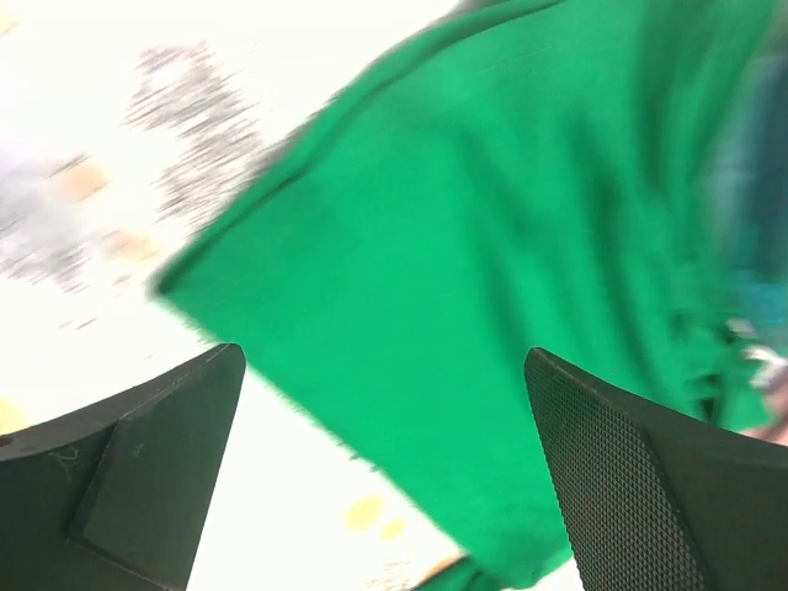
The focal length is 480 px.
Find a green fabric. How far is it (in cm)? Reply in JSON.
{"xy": [490, 202], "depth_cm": 23.4}
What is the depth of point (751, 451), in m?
0.071
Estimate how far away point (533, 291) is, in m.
0.282
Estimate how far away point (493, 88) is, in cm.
20.4
